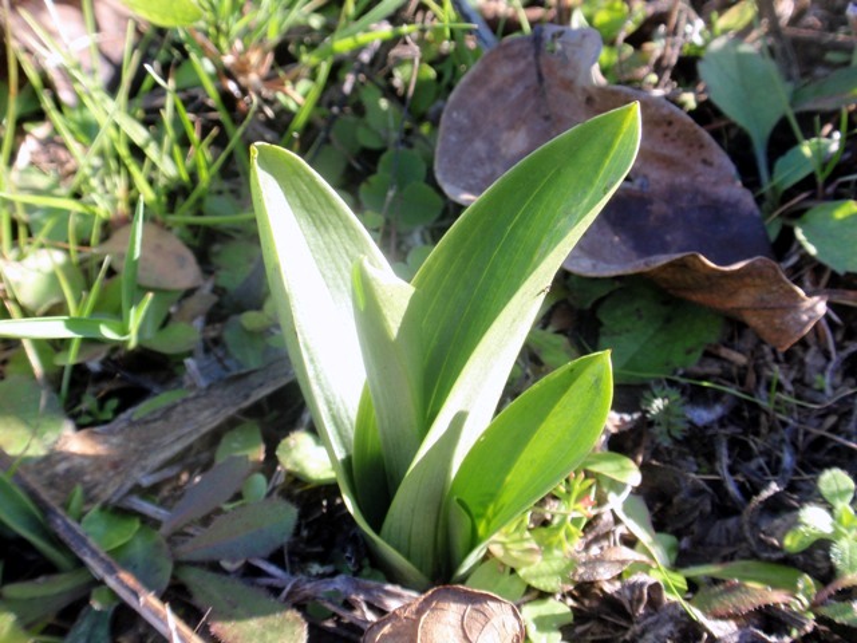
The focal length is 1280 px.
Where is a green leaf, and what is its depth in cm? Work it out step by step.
Location: (501, 296)
Endpoints: (393, 541), (634, 103)
Size in the image = √((634 − 393)² + (541 − 103)²) = 500 px
True size ≈ 10.3 cm
Depth = focal length × true size / size in the image = 1280 × 10.3 / 500 = 26.4 cm
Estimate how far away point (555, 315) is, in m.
0.375
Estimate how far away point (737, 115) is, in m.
0.400
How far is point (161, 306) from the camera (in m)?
0.370
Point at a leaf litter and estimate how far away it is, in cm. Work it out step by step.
Location: (650, 208)
Endpoints: (470, 71), (816, 320)
Size in the image = √((816 − 470)² + (320 − 71)²) = 426 px
True size ≈ 12.8 cm
Depth = focal length × true size / size in the image = 1280 × 12.8 / 426 = 38.5 cm
